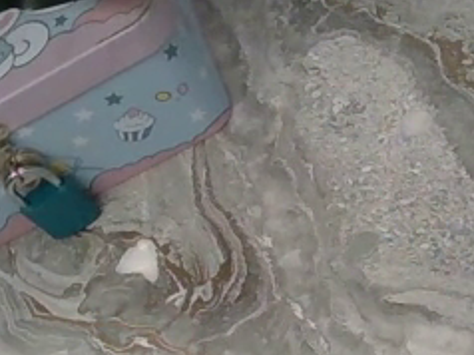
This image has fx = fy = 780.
Which direction, left or right, would you tug the padlock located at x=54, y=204 to get it farther from the middle of the image?
(1) left (2) right
1
Suppose the image is mirrored across its horizontal midline. Is the padlock then left or right of centre?
(1) left (2) right
1
